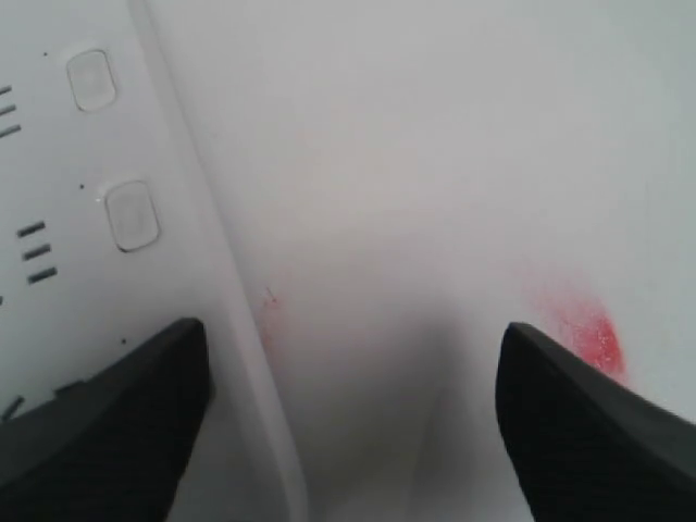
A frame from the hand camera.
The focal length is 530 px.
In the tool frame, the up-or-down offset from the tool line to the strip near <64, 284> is two centimetres up.
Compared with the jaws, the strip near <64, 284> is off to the left.
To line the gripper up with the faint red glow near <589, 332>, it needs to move six centimetres to the right.
